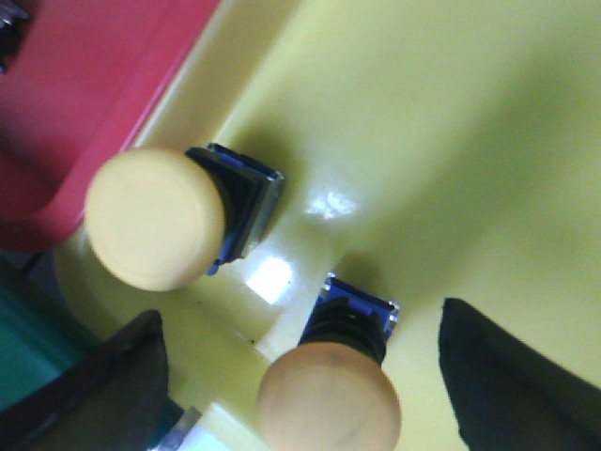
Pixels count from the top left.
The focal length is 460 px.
Prompt: pointing line of jaws within 1.5 inches of the glossy yellow tray at <451, 150>
Return a boolean.
Response: False

Prompt: pointing line of jaws within 2 inches of the red tray at <84, 85>
Return a boolean.
Response: False

Prompt: How far forward until the jaws are level with the glossy yellow tray at <451, 150>? (in inches) Use a full sentence.
Response: Moving straight along its axis, the tool tip reaches the level of the glossy yellow tray at <451, 150> after 3.1 inches.

Prompt: Robot, how far forward along the approach axis is the red tray at <84, 85> from your fingertips? (in inches) Use a full sentence.
Response: Along where the gripper points, the separation between its tips and the red tray at <84, 85> is 4.4 inches.

